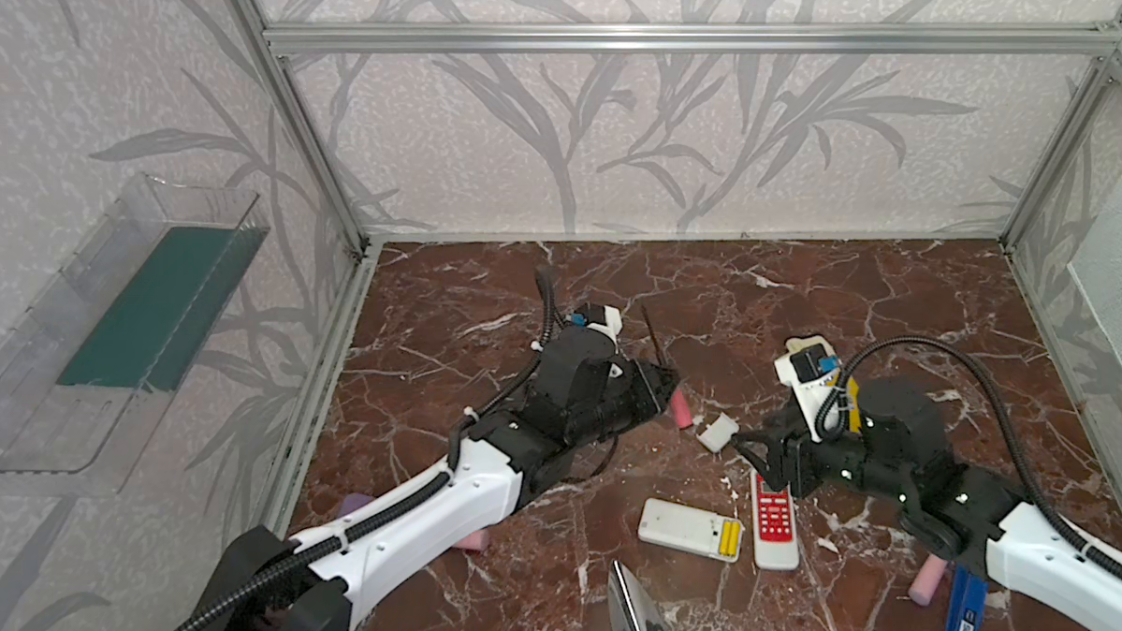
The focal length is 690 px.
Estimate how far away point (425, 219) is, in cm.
126.4
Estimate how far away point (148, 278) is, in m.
0.754
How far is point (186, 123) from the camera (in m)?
0.851
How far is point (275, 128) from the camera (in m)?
1.043
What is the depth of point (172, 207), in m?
0.812
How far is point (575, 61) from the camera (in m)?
1.030
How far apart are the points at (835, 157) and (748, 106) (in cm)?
18.7
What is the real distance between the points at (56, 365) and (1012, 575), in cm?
88.1
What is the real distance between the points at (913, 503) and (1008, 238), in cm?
83.4
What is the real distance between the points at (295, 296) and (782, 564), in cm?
84.8
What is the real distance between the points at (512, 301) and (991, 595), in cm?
81.2
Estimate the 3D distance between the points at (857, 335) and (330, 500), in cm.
81.8
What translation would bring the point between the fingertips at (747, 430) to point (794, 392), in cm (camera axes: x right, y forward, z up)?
3.8, -8.4, 5.4
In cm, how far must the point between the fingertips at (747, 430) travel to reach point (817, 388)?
12.1
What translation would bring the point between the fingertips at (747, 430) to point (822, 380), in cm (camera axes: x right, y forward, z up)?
6.3, -9.5, 6.8
